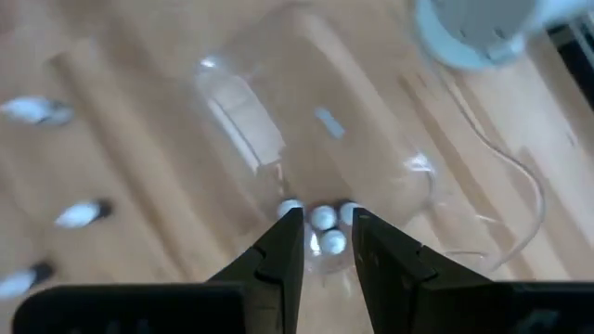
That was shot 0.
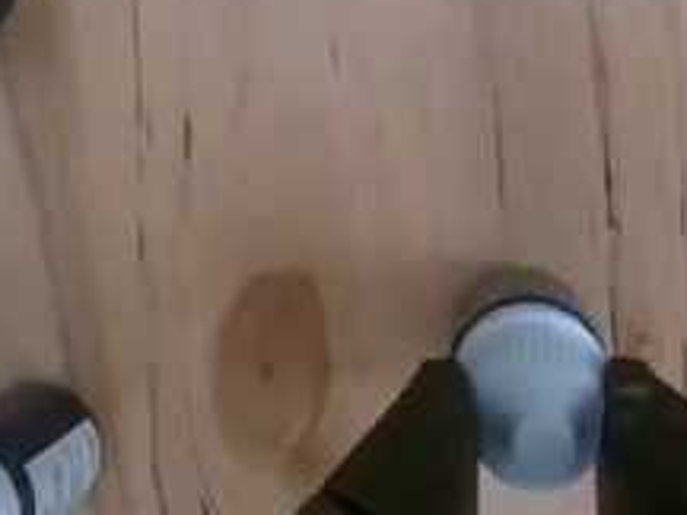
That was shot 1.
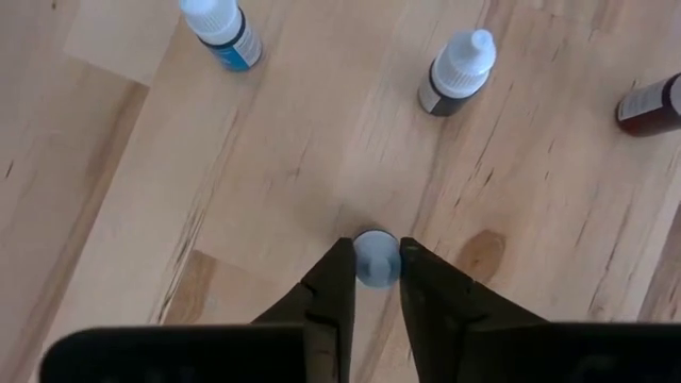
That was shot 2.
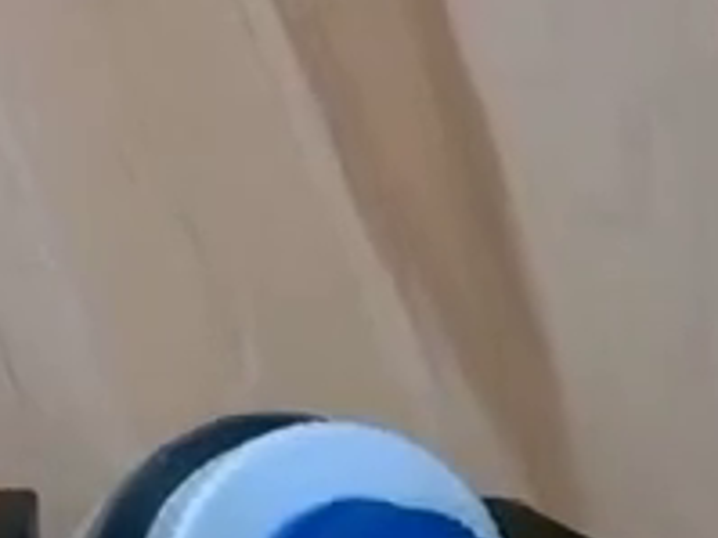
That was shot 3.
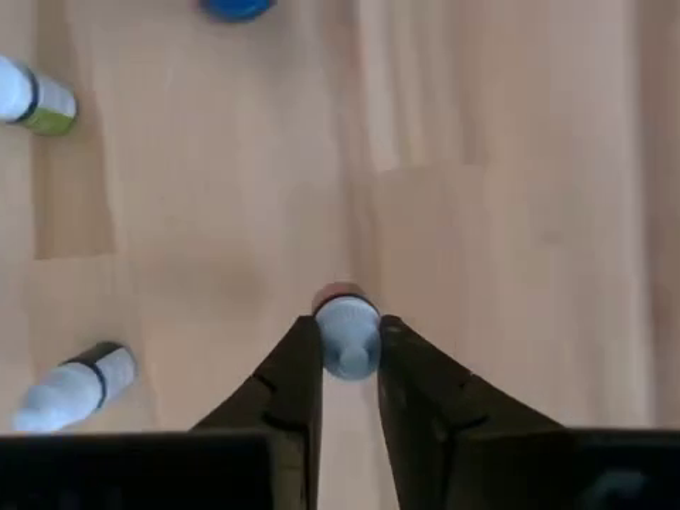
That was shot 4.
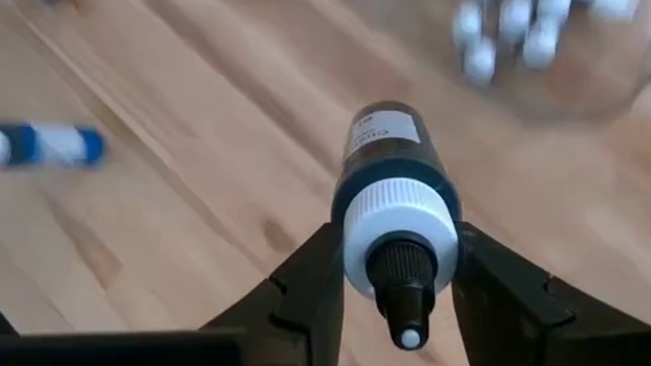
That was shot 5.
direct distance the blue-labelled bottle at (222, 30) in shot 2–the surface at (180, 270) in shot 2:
9.5 cm
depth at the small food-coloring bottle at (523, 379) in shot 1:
10.2 cm
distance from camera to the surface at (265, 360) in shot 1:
14.6 cm
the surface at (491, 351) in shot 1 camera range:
10.7 cm
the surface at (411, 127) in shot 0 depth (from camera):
27.7 cm
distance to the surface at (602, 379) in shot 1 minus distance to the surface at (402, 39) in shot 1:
-3.8 cm
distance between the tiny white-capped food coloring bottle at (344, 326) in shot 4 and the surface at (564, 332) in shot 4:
9.6 cm
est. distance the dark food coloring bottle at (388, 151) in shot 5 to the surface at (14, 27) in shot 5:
45.2 cm
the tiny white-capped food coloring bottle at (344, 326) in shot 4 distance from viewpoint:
10.5 cm
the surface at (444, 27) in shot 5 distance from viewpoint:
28.5 cm
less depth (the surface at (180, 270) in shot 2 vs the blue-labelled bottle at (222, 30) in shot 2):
The blue-labelled bottle at (222, 30) in shot 2
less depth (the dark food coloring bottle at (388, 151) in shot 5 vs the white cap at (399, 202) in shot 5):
The white cap
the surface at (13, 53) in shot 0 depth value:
27.1 cm
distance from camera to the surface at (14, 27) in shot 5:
42.0 cm
